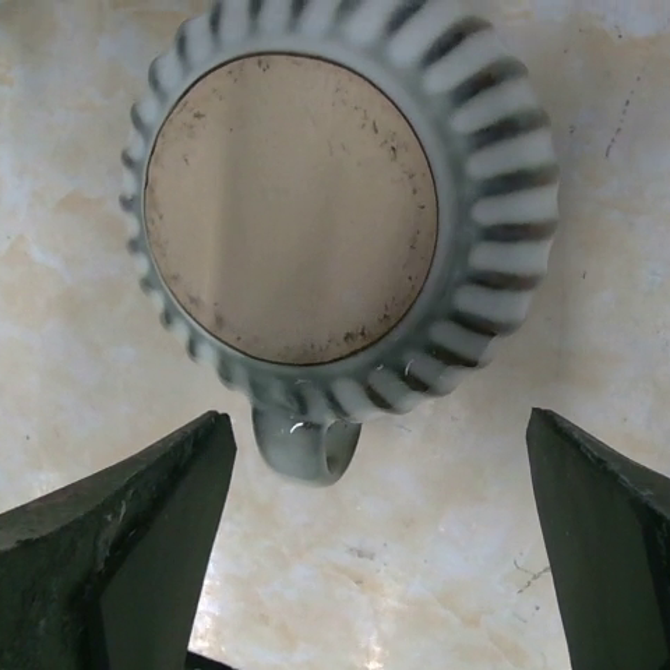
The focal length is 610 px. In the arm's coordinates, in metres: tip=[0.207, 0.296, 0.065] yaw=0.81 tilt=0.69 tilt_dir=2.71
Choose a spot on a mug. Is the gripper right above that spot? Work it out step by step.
Mug: pixel (384, 168)
Going straight down, the gripper lands at: (422, 369)
Offset right in the picture ≈ 0.009 m (measured parallel to the ground, though from here the point appears left of the landing spot)
Offset up in the picture ≈ 0.059 m
Picture right, in the arm's axes = (cos(yaw), sin(yaw)) = (cos(0.81), sin(0.81)) = (0.689, 0.724)
Picture up, in the arm's axes = (-sin(yaw), cos(yaw)) = (-0.724, 0.689)
Move = offset right × picture right + offset up × picture up = 0.009 × (0.689, 0.724) + 0.059 × (-0.724, 0.689) = (-0.037, 0.047) m
Target = tip + move = (0.207, 0.296) + (-0.037, 0.047) = (0.170, 0.343) m
Distance to move = √((-0.037)² + 0.047²) = 0.060 m
Lined up (within 0.02 m)? 0.060 ≥ 0.02, so no
